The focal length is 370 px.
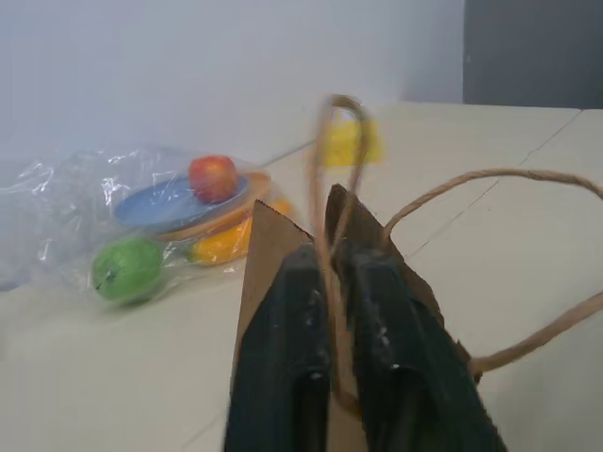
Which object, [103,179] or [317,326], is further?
[103,179]

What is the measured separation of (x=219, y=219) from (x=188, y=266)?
67 millimetres

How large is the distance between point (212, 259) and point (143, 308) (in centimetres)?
9.5

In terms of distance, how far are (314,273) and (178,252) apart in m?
0.407

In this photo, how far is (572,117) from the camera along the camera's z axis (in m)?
0.690

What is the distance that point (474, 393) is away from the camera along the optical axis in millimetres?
60

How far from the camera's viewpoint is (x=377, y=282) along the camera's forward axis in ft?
0.234

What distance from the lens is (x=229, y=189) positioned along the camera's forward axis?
0.544 m

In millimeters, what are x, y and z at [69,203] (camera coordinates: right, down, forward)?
(-288, -28, 458)

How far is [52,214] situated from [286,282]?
480 millimetres

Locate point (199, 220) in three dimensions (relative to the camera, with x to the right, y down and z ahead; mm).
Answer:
(-131, -7, 477)

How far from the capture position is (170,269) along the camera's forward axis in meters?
0.416

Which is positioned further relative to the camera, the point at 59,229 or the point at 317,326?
the point at 59,229

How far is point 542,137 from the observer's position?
24.89 inches

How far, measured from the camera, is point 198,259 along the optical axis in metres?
0.450

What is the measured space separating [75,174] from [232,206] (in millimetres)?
205

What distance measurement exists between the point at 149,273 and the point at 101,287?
2.01 inches

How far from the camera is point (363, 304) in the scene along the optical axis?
0.224 feet

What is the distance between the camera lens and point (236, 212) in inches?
18.41

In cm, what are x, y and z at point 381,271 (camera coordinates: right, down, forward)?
(1.5, 0.9, 7.4)
